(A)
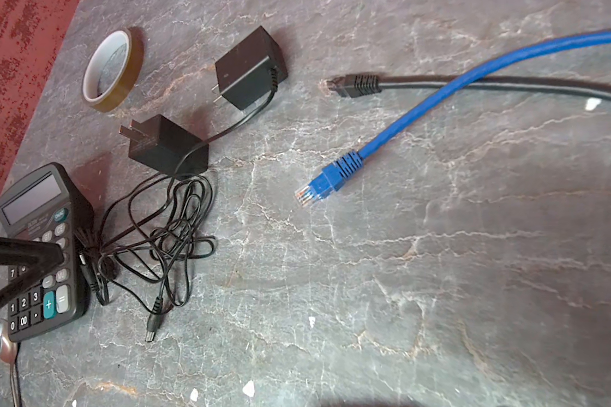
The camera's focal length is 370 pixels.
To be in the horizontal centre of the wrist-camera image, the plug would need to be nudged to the right.
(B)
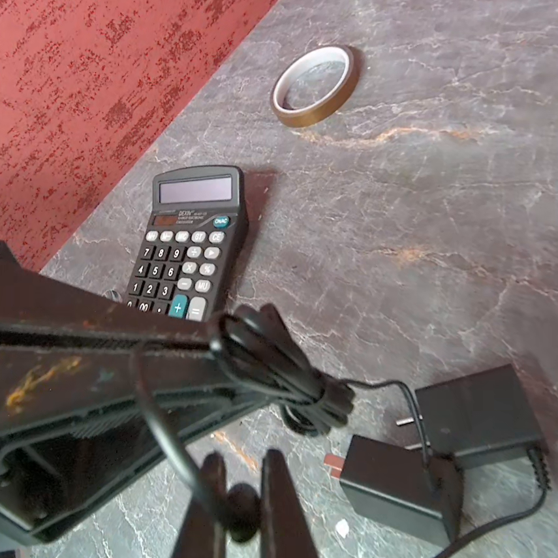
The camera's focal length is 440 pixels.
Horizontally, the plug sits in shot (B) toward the right.
